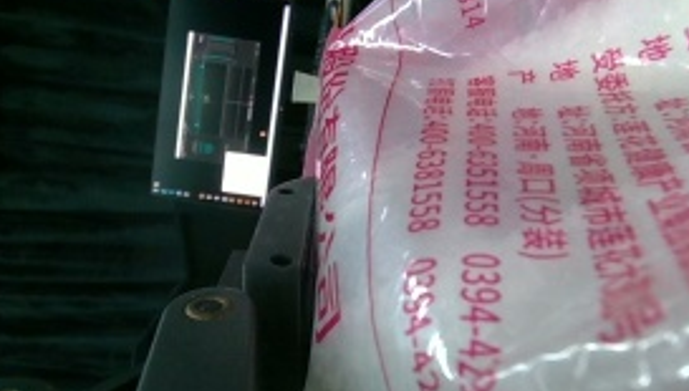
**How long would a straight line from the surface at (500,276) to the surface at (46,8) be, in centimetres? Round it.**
229 centimetres

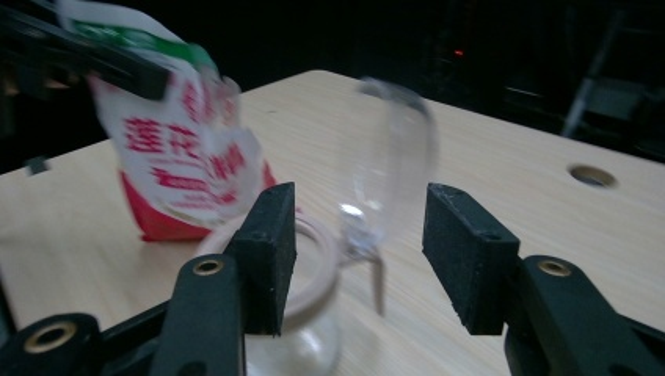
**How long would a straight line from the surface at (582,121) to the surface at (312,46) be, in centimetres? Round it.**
122 centimetres

